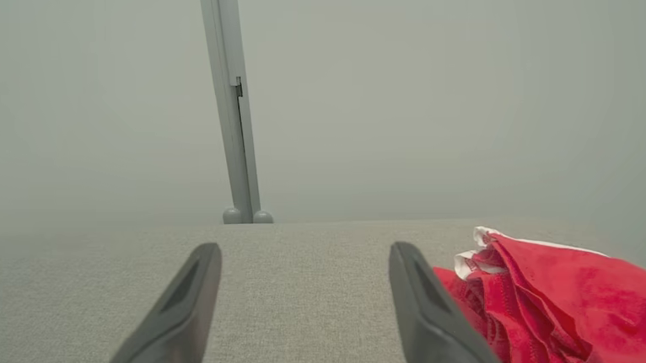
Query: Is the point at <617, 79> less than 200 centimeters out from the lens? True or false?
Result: True
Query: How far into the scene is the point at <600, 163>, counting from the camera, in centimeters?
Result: ~78.3 centimeters
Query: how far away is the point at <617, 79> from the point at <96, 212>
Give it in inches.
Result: ~39.9 inches
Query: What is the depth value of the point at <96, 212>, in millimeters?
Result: ~865 millimeters
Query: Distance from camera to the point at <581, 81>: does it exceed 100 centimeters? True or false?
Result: False
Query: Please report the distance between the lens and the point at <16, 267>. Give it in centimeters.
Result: ~43.7 centimeters
